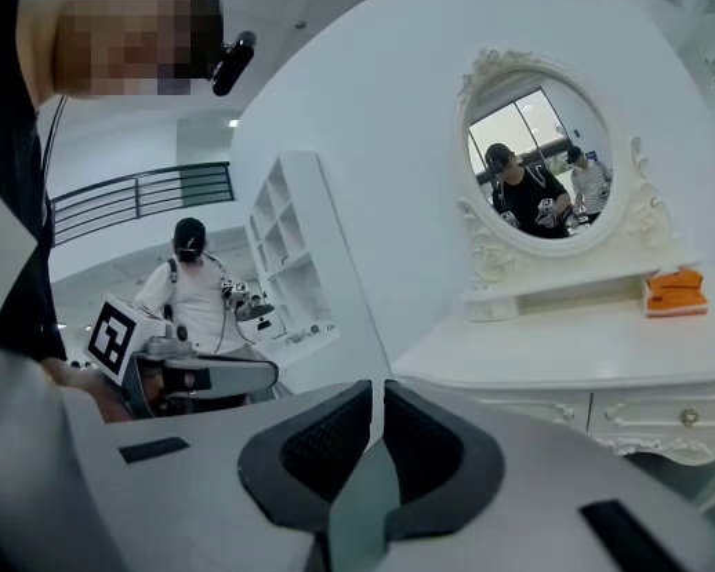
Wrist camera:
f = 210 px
For this image, determine the depth of the spot at <442, 160>. Answer: ~66.7 centimeters
What's the range from the camera to the spot at <291, 190>? Answer: ~110.2 centimeters
From the camera's viewpoint, is the spot at <413, 171> closer in than the spot at <273, 184>? Answer: yes
distance camera the spot at <347, 317> Answer: ~119.5 centimeters
quick q: the spot at <333, 374> under 300 centimeters from the cam? Answer: yes
Say how far the spot at <442, 160> is from the spot at <347, 317>. Answer: ~92.2 centimeters
What's the range from the camera to the spot at <214, 152>? Answer: ~319.4 centimeters
